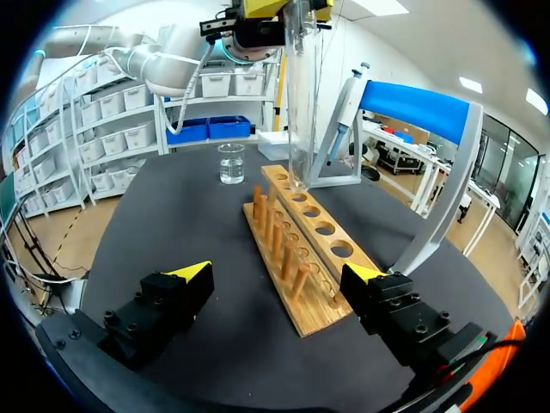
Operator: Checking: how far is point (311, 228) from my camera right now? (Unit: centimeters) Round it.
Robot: Approx. 18 centimeters
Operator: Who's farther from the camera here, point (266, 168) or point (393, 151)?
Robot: Point (393, 151)
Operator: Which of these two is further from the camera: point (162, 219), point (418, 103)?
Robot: Point (162, 219)
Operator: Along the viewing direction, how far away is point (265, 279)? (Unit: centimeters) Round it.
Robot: Approx. 21 centimeters
